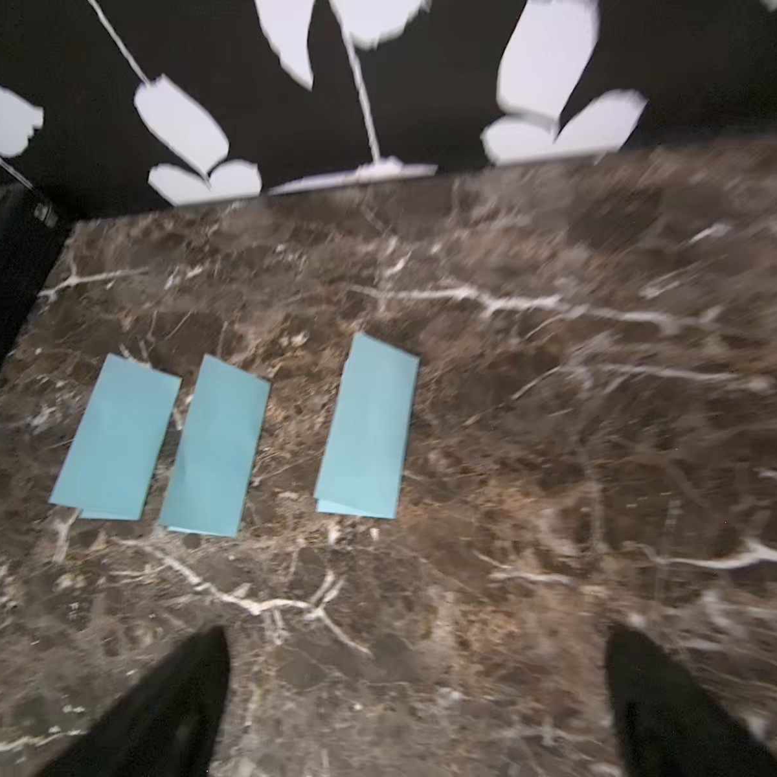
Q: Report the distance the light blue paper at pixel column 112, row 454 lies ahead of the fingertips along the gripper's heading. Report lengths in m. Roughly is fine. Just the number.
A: 0.23
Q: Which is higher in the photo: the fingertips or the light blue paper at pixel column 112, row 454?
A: the light blue paper at pixel column 112, row 454
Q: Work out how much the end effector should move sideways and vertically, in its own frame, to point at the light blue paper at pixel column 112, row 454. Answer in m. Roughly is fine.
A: left 0.24, then down 0.10
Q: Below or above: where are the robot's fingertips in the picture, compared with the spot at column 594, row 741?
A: above
